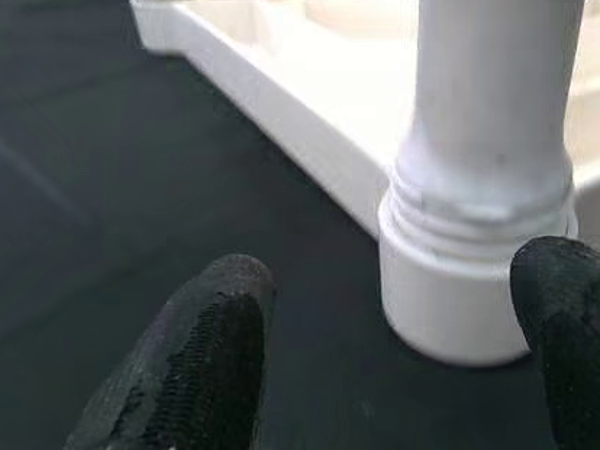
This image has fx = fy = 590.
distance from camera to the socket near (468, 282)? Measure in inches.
5.8 inches
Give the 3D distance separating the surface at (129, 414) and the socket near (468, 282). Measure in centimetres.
10.2 centimetres
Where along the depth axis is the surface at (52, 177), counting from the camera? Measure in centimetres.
27.5 centimetres
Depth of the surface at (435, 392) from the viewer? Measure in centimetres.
15.6 centimetres
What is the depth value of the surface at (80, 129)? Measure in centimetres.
31.7 centimetres
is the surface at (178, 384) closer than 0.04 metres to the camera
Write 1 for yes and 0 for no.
0
